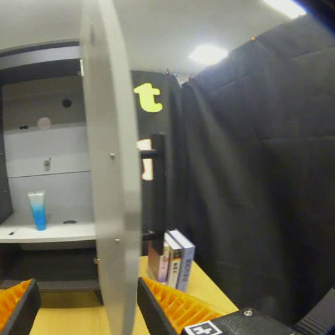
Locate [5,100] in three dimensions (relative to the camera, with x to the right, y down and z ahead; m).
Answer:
(-0.581, -0.326, 0.602)

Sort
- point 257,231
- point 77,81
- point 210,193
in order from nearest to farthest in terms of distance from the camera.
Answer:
point 77,81
point 257,231
point 210,193

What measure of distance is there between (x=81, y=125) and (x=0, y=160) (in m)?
0.333

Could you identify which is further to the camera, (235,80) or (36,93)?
(235,80)

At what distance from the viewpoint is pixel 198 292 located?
0.626 meters

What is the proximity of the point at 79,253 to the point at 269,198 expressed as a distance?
34.30 inches

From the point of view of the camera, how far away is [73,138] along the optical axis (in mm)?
713

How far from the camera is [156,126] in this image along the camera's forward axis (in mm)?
1395

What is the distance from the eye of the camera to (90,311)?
0.486 m

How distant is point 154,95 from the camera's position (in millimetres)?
1422

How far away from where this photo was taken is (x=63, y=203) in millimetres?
698

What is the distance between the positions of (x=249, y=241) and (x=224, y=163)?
1.602 ft

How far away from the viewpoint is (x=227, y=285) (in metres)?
0.959

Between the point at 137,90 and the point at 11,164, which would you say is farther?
the point at 137,90

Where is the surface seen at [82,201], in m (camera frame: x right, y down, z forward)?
(-0.312, 0.145, 0.726)

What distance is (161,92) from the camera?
4.778 ft

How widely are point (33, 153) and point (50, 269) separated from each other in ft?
1.585
